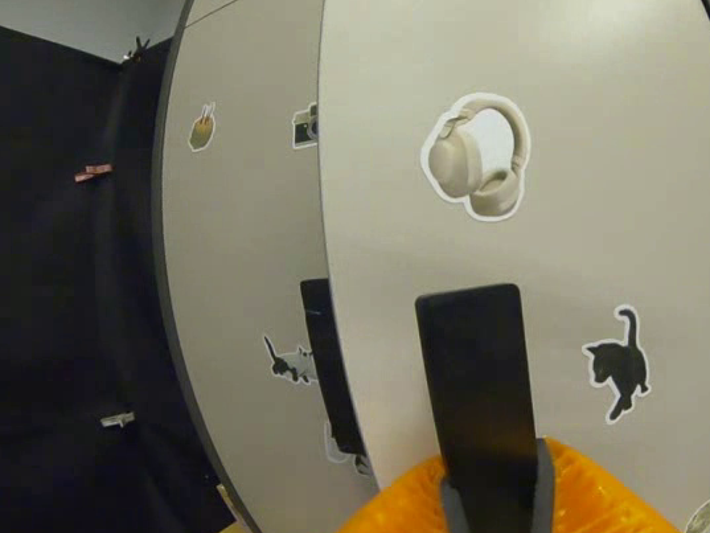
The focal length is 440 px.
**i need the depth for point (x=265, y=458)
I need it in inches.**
12

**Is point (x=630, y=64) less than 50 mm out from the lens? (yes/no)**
No

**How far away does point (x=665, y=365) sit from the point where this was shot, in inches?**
5

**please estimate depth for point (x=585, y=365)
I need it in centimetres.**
13

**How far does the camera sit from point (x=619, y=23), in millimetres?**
128

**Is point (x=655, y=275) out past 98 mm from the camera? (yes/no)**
Yes

